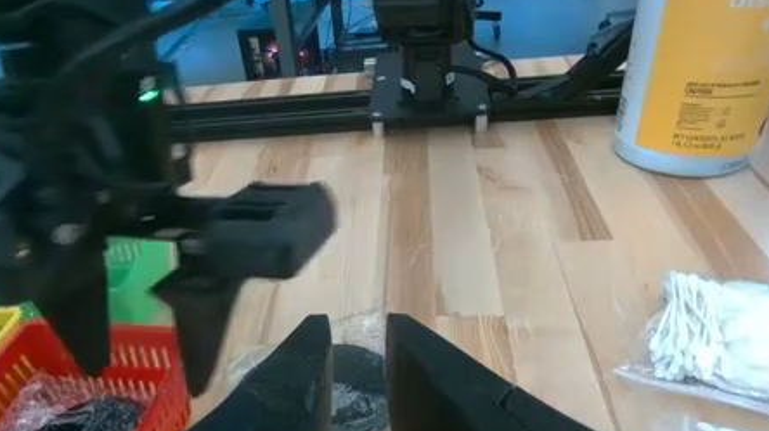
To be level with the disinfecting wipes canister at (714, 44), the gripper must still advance 12.8 inches.
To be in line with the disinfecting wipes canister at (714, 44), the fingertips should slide 10.8 inches right.
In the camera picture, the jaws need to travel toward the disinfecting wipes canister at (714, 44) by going up.
